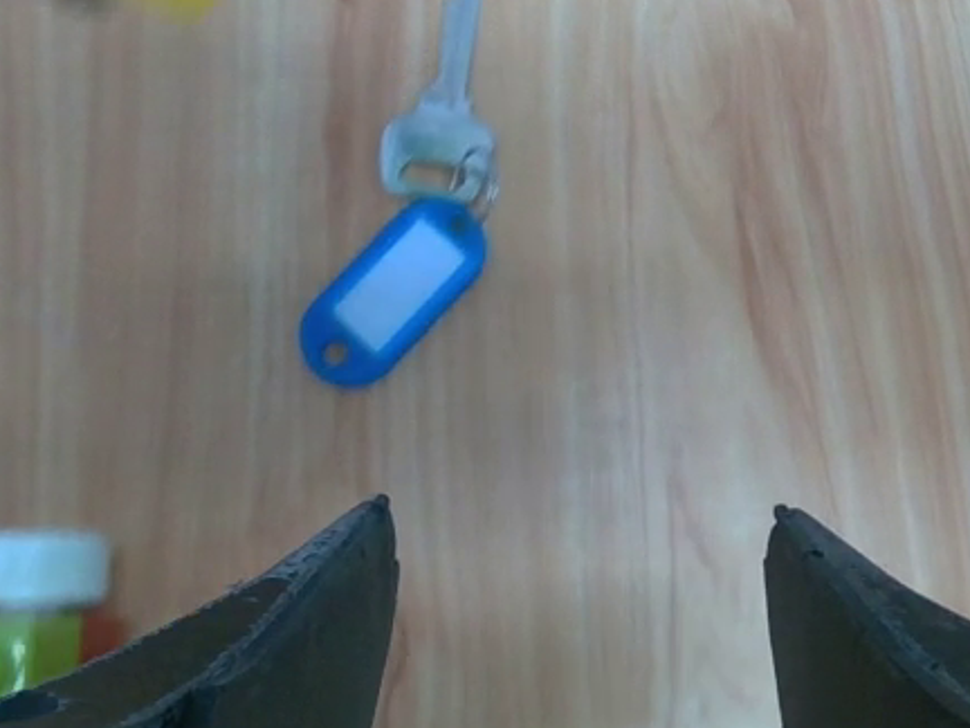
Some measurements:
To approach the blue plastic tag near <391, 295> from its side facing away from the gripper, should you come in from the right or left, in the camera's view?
left
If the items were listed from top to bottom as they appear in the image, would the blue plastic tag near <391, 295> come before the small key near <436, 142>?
no
